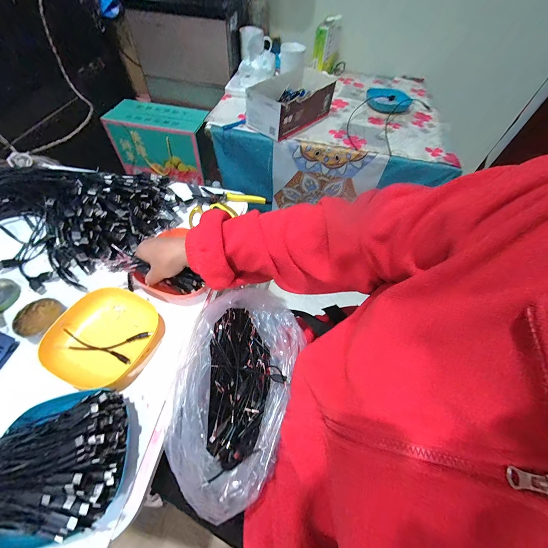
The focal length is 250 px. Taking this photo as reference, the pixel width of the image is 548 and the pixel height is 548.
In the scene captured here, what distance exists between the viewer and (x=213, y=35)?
2.512 ft

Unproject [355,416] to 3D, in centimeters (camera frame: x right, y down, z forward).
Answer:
(7.3, 12.8, 22.9)

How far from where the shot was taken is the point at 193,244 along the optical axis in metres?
0.339

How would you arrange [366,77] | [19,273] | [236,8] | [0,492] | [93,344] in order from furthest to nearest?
[366,77] > [236,8] > [19,273] > [93,344] > [0,492]

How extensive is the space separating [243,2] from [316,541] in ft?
4.199

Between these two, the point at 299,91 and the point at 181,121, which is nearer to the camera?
the point at 299,91

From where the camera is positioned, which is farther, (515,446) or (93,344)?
(93,344)

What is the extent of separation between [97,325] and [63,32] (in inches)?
34.15

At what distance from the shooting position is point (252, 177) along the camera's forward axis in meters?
0.829

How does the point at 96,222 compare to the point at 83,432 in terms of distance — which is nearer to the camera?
the point at 83,432

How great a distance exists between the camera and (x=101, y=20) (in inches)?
30.01

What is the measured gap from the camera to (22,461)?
9.91 inches

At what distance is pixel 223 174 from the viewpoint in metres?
0.836

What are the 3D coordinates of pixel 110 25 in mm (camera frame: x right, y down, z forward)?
(-501, -759, 779)

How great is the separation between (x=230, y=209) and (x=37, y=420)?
1.446 ft

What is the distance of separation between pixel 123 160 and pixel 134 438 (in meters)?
0.961

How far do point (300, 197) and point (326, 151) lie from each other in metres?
0.181

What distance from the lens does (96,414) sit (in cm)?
27.7

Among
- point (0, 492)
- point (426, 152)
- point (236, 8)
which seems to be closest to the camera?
point (0, 492)

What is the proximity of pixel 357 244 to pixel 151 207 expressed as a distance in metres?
0.434

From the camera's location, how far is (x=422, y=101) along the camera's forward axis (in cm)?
85.6

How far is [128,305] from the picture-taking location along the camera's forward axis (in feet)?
1.358

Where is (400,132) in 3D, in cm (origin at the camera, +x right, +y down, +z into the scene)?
(38.1, -42.7, 76.7)
